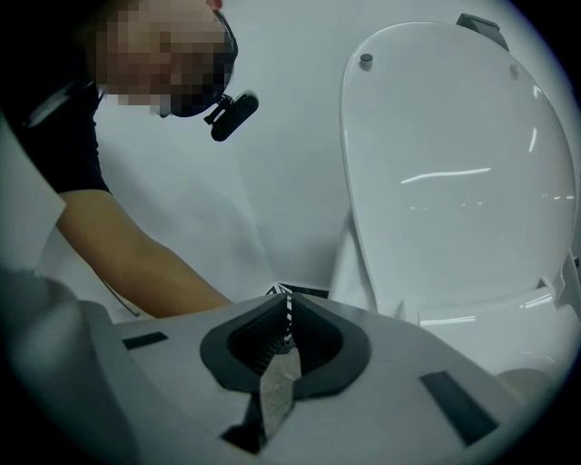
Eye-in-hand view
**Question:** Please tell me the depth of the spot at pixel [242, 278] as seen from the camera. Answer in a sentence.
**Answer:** The distance between the lens and the spot at pixel [242, 278] is 24.2 in.

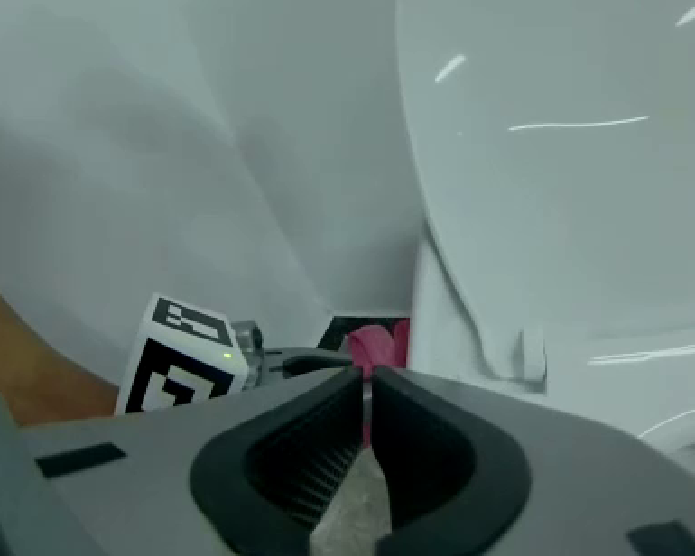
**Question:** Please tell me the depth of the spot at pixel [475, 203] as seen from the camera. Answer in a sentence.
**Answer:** The distance between the lens and the spot at pixel [475, 203] is 6.4 in.

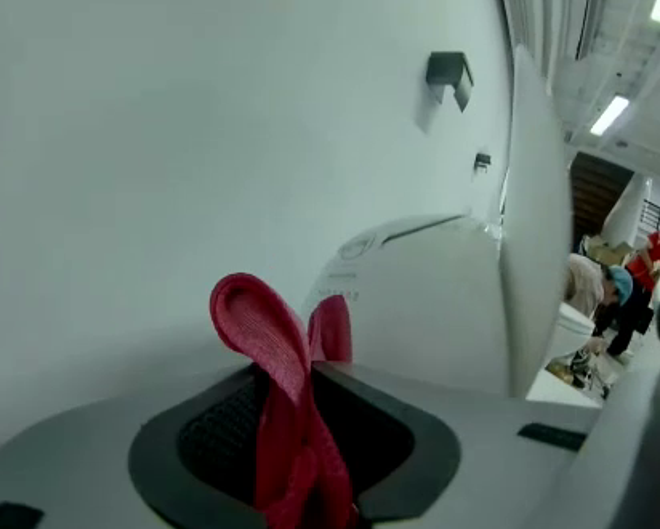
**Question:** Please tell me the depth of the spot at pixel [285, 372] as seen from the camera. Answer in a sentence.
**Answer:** The distance between the lens and the spot at pixel [285, 372] is 3.8 in.

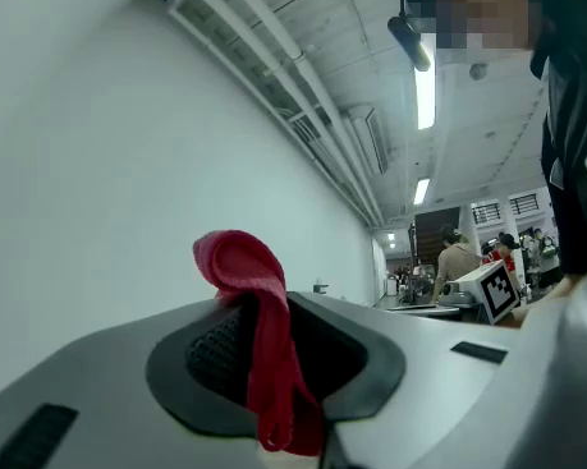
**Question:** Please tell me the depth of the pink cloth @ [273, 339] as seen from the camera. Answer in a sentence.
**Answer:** The distance between the lens and the pink cloth @ [273, 339] is 4.3 in.

